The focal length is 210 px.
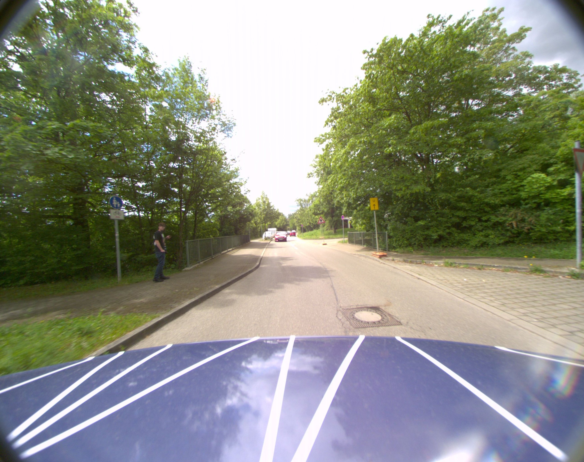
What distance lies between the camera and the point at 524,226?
7667 millimetres

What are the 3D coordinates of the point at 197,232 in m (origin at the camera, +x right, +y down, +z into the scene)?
(-6.34, -0.04, 13.56)

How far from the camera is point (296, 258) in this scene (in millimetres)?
12044

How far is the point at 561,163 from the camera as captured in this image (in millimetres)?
7342

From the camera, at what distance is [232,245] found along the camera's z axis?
57.1ft

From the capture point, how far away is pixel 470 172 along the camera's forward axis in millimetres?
9534

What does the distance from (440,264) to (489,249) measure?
2844 mm

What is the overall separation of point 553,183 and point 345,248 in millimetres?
10619

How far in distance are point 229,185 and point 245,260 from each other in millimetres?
4221

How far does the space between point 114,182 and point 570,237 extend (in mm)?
16906

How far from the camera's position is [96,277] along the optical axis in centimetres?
801

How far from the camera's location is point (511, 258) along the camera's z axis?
24.5ft

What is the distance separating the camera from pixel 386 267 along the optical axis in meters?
8.47

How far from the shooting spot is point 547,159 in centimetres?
791

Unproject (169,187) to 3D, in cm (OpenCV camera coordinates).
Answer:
(-438, -161, 725)

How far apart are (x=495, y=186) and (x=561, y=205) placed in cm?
228

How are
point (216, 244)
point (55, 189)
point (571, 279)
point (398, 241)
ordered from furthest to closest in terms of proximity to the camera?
1. point (216, 244)
2. point (398, 241)
3. point (55, 189)
4. point (571, 279)

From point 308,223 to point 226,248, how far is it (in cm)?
4281

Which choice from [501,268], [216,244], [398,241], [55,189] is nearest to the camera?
[501,268]

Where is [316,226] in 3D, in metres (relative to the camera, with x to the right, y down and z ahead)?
(6.48, -1.91, 56.67)

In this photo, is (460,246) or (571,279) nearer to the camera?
(571,279)

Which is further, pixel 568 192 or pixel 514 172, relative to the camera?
pixel 514 172
